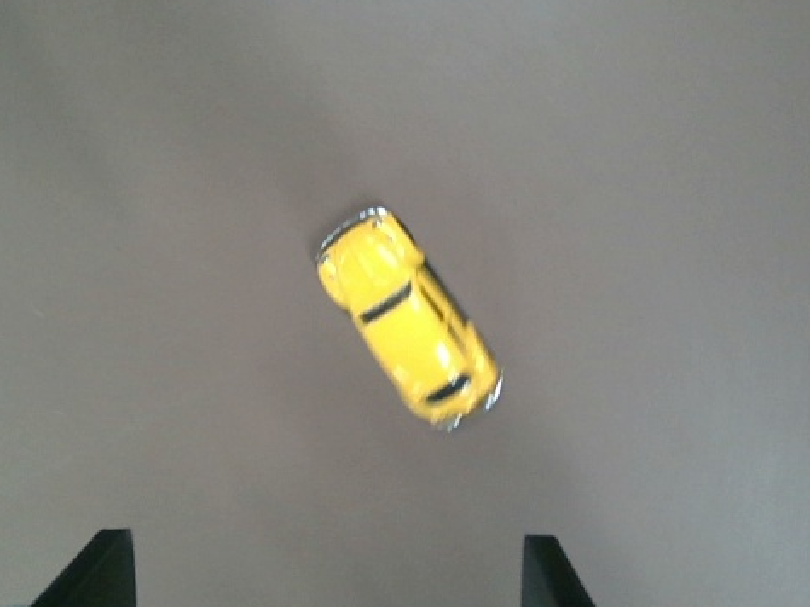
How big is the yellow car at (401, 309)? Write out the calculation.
True size ≈ 10.9 cm
Opposite edges: (342, 225), (472, 411)
Size in pixels = √((472 - 342)² + (411 - 225)²) = 227 px
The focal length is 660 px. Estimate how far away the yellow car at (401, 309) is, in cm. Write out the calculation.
Distance = focal length · true size / size in pixels = 660 · 10.9 / 227 = 31.7 cm
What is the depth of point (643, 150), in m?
0.304
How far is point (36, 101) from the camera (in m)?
0.341
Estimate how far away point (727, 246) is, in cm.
30.7
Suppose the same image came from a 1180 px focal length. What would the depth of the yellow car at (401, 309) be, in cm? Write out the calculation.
Distance = focal length · true size / size in pixels = 1180 · 10.9 / 227 = 56.7 cm
